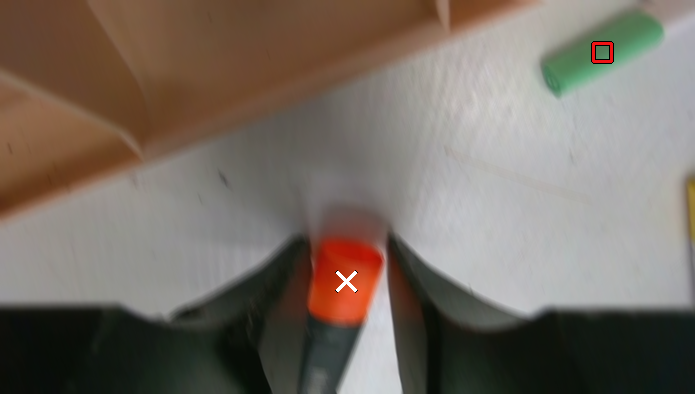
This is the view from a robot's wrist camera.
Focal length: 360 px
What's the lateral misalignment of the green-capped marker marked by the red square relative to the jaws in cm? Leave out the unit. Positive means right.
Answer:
+7.9
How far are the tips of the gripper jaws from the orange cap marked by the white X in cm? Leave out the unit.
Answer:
2.0
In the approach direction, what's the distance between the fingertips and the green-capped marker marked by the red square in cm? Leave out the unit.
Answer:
2.5
